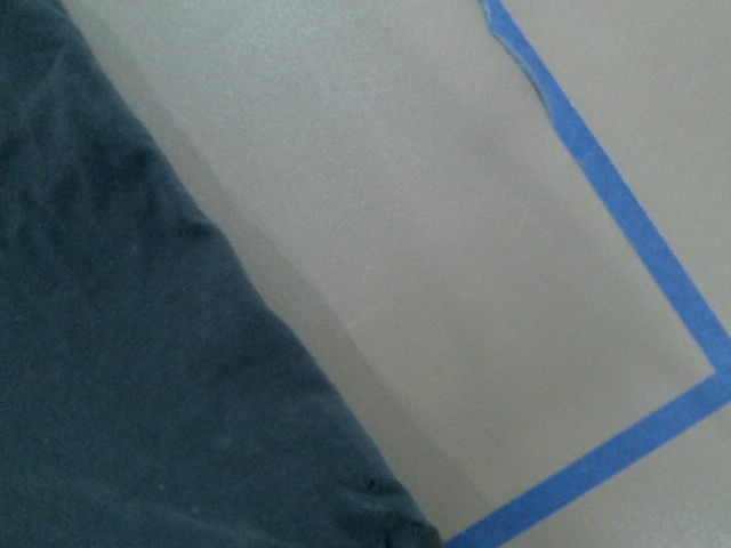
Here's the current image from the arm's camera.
> How far into the scene is pixel x=400, y=504, counting from the camera, in centimetres?
15.4
> What's the depth of pixel x=138, y=465 in this frame, in centimetres?
17.0
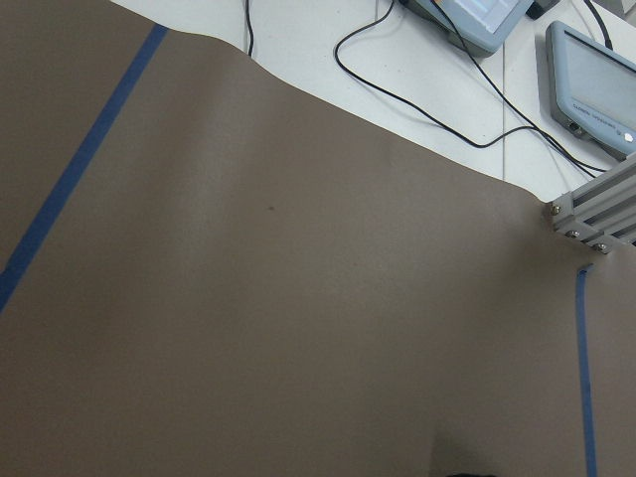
> How far into the scene is pixel x=441, y=355, counting from the camera, in centimetres?
32.2
> What's the depth of pixel x=153, y=317 in this frame, in centimetres?
26.2
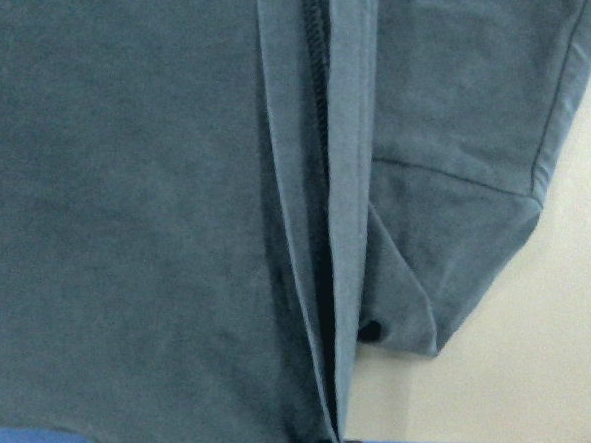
> How far into the scene is pixel x=584, y=266, counting from the camera, in centimetres?
18.8
> What's the depth of pixel x=6, y=195 in this frame, in centimetres?
15.3
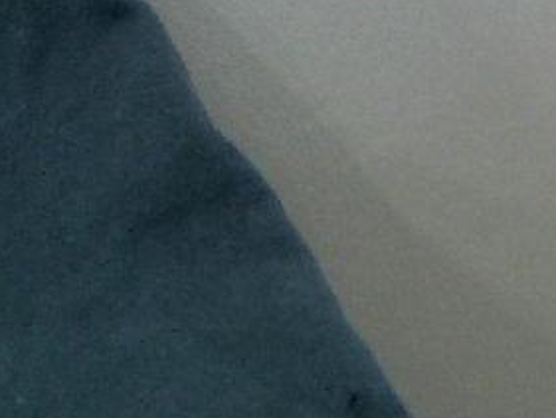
> How far into the scene is pixel x=355, y=6, counting from the camera, in centimetres?
19.6
> What's the depth of pixel x=153, y=107 in this frame, in centimetres?
19.6
